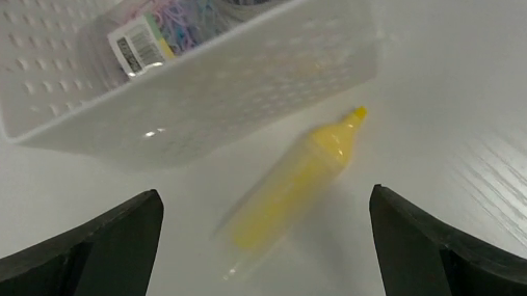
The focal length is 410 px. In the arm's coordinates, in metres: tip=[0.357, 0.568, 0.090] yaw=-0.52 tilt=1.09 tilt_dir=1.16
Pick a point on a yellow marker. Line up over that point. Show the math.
Yellow marker: at (283, 197)
Where the gripper would land: (289, 204)
Gap right in the picture ≈ -0.003 m
Gap up in the picture ≈ 0.003 m
Picture right, in the arm's axes = (cos(yaw), sin(yaw)) = (cos(-0.52), sin(-0.52)) = (0.868, -0.497)
Picture up, in the arm's axes = (-sin(yaw), cos(yaw)) = (0.497, 0.868)
Move = gap right × picture right + gap up × picture up = -0.003 × (0.868, -0.497) + 0.003 × (0.497, 0.868) = (-0.001, 0.004) m
Goal = tip + move = (0.357, 0.568) + (-0.001, 0.004) = (0.356, 0.572) m
Length of the move = √((-0.001)² + 0.004²) = 0.004 m
Lined up to begin with (within 0.02 m)? 0.004 < 0.02, so yes
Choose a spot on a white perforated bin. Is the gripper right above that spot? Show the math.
White perforated bin: at (311, 48)
Where the gripper would land: (289, 204)
Gap right in the picture ≈ 0.021 m
Gap up in the picture ≈ 0.046 m
Picture right, in the arm's axes = (cos(yaw), sin(yaw)) = (cos(-0.52), sin(-0.52)) = (0.868, -0.497)
Picture up, in the arm's axes = (-sin(yaw), cos(yaw)) = (0.497, 0.868)
Move = gap right × picture right + gap up × picture up = 0.021 × (0.868, -0.497) + 0.046 × (0.497, 0.868) = (0.041, 0.029) m
Goal = tip + move = (0.357, 0.568) + (0.041, 0.029) = (0.398, 0.597) m
Length of the move = √(0.041² + 0.029²) = 0.050 m
Lined up (within 0.02 m)? 0.050 ≥ 0.02, so no
